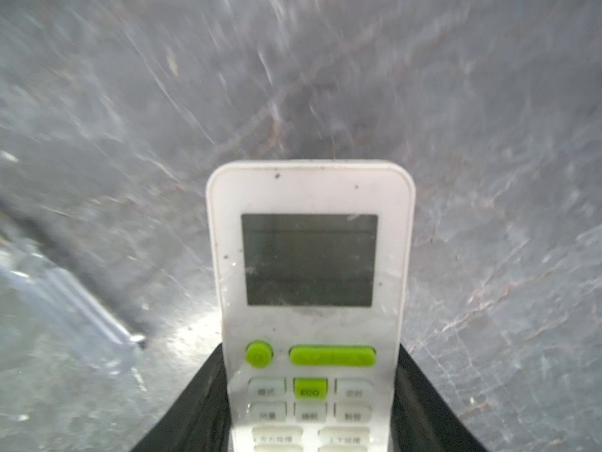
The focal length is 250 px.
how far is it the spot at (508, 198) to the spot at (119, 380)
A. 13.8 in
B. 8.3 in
B
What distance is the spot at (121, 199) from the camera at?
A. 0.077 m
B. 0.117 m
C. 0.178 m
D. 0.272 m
B
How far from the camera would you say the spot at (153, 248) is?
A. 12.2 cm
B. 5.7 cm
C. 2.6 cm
A
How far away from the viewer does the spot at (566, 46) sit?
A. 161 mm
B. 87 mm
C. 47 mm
B
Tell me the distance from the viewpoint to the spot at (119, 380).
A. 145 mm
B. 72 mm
A
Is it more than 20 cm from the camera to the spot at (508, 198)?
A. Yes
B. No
B
